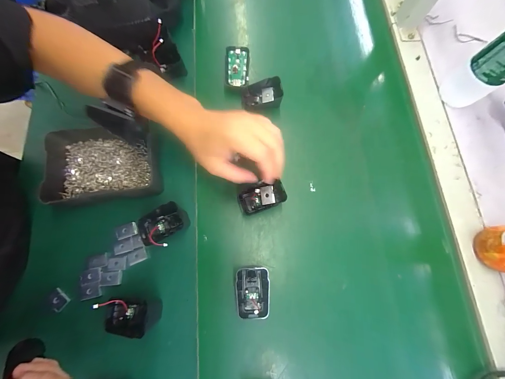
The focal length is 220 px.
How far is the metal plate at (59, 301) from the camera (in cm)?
32.3
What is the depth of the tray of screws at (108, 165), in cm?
35.7
